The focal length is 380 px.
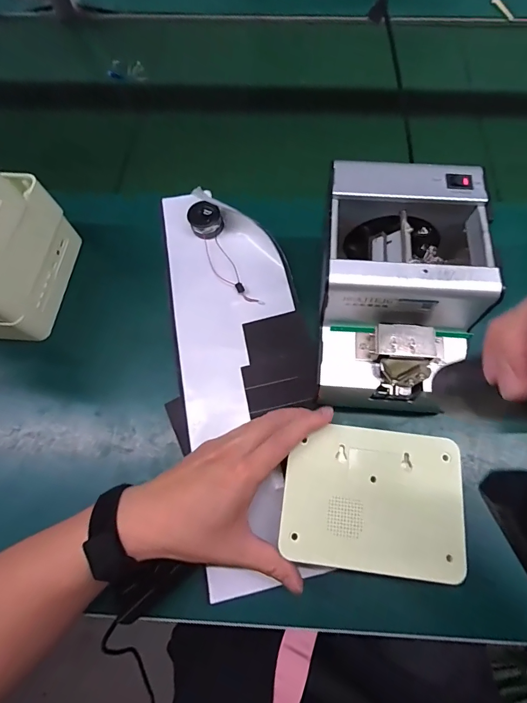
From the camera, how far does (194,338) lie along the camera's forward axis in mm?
415

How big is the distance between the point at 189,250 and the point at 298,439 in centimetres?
26.3

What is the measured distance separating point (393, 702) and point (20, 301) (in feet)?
1.712

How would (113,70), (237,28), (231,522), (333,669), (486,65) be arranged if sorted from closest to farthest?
(231,522)
(333,669)
(486,65)
(113,70)
(237,28)

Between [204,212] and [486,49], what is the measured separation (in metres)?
0.515

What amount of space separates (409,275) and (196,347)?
233 mm

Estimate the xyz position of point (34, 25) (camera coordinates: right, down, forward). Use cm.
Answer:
(-41.0, -58.9, 67.2)

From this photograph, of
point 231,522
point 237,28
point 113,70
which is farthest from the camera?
point 237,28

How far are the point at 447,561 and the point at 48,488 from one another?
0.352 metres

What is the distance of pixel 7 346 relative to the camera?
1.401 feet

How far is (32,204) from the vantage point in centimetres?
37.7

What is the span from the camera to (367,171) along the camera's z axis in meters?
0.300

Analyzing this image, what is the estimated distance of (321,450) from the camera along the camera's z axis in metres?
0.319

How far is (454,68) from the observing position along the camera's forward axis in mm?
553

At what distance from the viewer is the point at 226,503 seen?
0.972 feet

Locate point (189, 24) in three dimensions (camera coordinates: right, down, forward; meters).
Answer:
(-0.131, -0.584, 0.648)

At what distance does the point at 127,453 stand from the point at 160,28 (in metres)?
0.699

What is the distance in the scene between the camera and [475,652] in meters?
0.408

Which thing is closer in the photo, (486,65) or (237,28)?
(486,65)

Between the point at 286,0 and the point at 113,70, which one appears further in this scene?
the point at 286,0

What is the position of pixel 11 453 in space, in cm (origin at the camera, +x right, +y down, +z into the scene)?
(-24.1, 9.6, 39.5)

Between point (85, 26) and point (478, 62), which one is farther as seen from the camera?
point (85, 26)

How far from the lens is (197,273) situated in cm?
44.0
